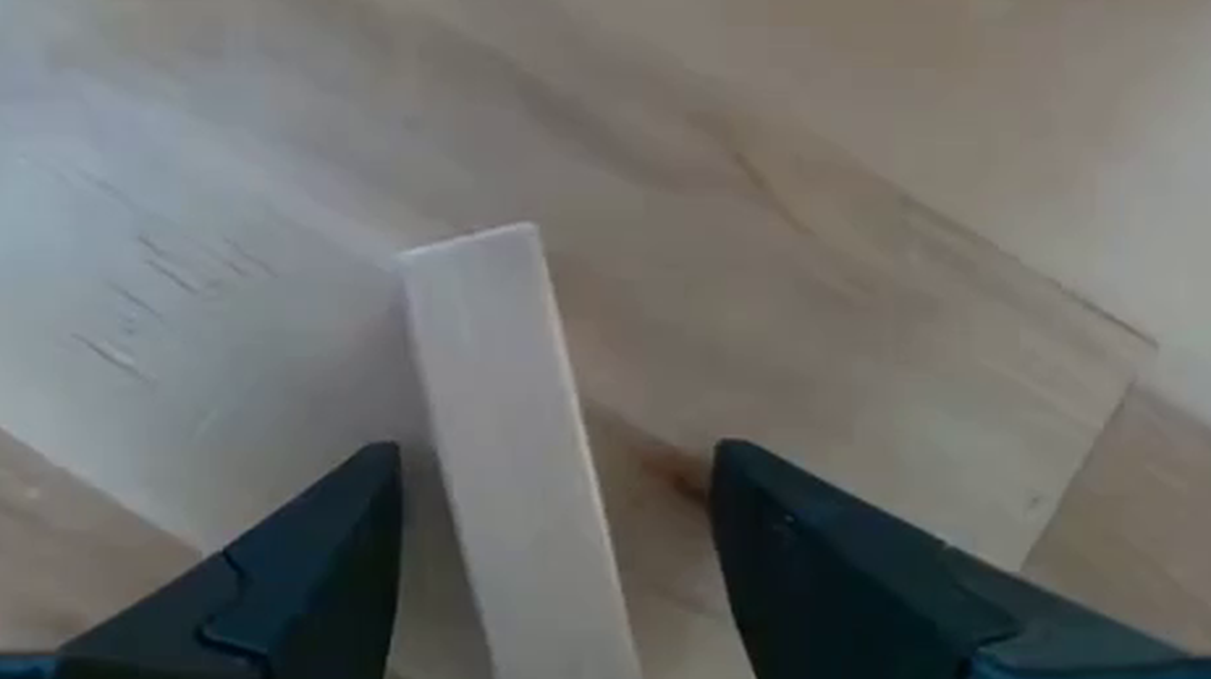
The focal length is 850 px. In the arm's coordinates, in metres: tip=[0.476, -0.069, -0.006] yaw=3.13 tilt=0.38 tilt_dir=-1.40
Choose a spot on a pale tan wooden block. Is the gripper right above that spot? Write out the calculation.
Pale tan wooden block: pixel (515, 488)
Going straight down, the gripper lands at: (572, 477)
Error right in the picture ≈ -0.007 m
Error up in the picture ≈ 0.001 m
Picture right, in the arm's axes = (cos(yaw), sin(yaw)) = (cos(3.13), sin(3.13)) = (-1.000, 0.012)
Picture up, in the arm's axes = (-sin(yaw), cos(yaw)) = (-0.012, -1.000)
Move = error right × picture right + error up × picture up = -0.007 × (-1.000, 0.012) + 0.001 × (-0.012, -1.000) = (0.007, -0.001) m
Goal = tip + move = (0.476, -0.069) + (0.007, -0.001) = (0.483, -0.070) m
Distance to move = √(0.007² + (-0.001)²) = 0.007 m
Lined up (within 0.02 m)? 0.007 < 0.02, so yes
